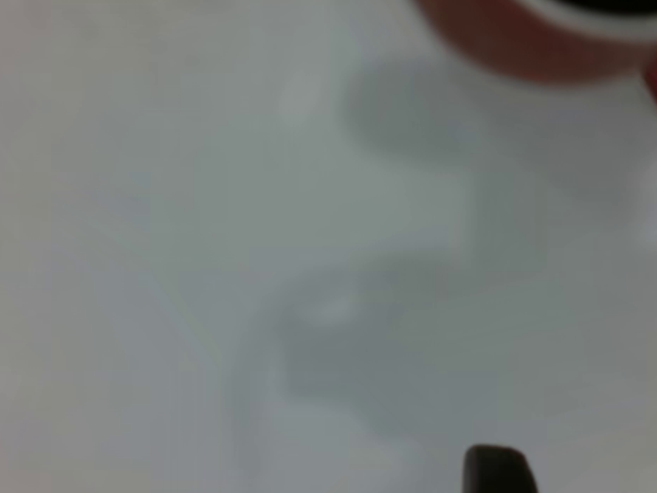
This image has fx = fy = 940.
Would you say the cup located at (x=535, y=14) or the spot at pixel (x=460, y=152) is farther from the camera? That's the spot at pixel (x=460, y=152).
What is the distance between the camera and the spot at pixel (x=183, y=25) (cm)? It's 29.4 cm away.
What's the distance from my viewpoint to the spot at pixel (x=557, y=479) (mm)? I'd say 313 mm.
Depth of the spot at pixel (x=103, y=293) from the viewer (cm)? Maybe 30.3 cm.
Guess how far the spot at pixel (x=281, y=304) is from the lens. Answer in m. Around 0.304 m.
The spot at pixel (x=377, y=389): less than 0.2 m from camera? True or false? false
